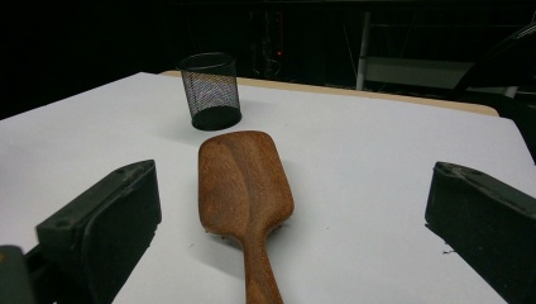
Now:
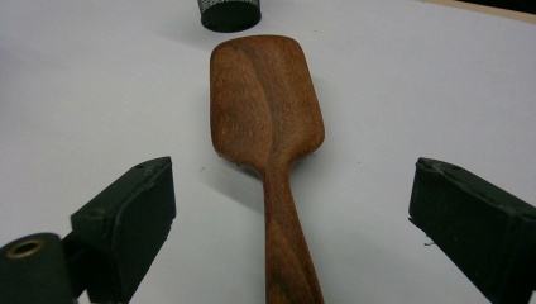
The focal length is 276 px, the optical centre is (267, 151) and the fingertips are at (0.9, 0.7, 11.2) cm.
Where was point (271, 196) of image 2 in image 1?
[249, 260]
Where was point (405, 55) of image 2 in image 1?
[360, 138]
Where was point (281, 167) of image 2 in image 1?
[257, 235]
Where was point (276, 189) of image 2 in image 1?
[254, 253]
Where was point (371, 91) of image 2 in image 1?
[333, 169]
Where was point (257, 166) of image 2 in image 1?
[237, 235]
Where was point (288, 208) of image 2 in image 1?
[265, 268]
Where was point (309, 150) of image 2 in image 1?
[281, 219]
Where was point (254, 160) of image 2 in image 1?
[235, 230]
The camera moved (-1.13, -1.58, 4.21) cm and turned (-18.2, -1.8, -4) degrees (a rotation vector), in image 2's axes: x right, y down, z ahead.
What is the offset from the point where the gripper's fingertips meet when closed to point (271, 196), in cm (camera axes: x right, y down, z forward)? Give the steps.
Match in image 1: (249, 260)
Lens distortion: small
With the camera's turn undone = (249, 260) rotated by (18.2, 1.8, 4) degrees = (255, 166)
Shift in y = 166 - 196 = -30 px
Pixels from centre = 166 - 151 = 15 px
Depth = (focal length * move down - pixels from centre * move ahead) / shift = (276 * (-1.58) - 15 * 4.21) / (-30) = (-436.08 - 63.15) / (-30) = -499.23 / (-30) = 16.6 cm
Right of the camera = (x - centre x) * depth / focal length = (271 - 267) * 16.6 / 276 = 0.2 cm
Down from the camera = (y - centre y) * depth / focal length = (196 - 151) * 16.6 / 276 = 2.7 cm
Offset = (right, down, depth) - fingertips = (0.2, 2.7, 16.6) - (0.9, 0.7, 11.2) = (-0.7, 2.0, 5.4) cm
Between the fingers? no
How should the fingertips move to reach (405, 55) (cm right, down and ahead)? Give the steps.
Match in image 1: (360, 138)
Lens distortion: small
With the camera's turn undone = (360, 138) rotated by (18.2, 1.8, 4) degrees = (380, 53)
Shift in x = 380 - 405 = -25 px
Pixels from centre = 380 - 267 = 113 px
Depth = (focal length * move right - pixels from centre * move ahead) / shift = (276 * (-1.13) - 113 * 4.21) / (-25) = (-311.88 - 475.73) / (-25) = -787.61 / (-25) = 31.5 cm
Right of the camera ~ 15.9 cm
Down from the camera ~ -11.1 cm
Offset = (right, down, depth) - fingertips = (15.9, -11.1, 31.5) - (0.9, 0.7, 11.2) = (15.0, -11.8, 20.3) cm
Between the fingers? no
